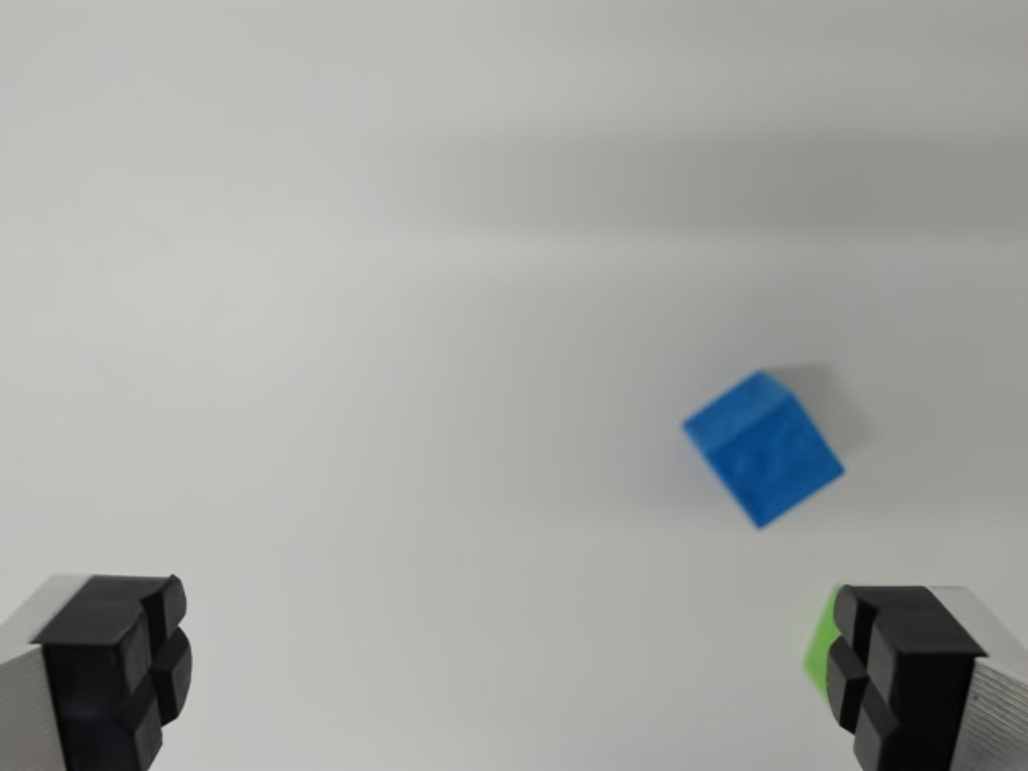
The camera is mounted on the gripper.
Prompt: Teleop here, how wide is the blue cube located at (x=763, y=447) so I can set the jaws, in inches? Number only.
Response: 2.2

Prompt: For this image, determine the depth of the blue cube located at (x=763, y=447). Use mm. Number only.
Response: 420

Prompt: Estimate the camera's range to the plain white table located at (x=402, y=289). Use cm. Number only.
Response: 44.5

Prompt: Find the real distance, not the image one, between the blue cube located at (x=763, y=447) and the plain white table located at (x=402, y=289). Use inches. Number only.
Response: 8.3

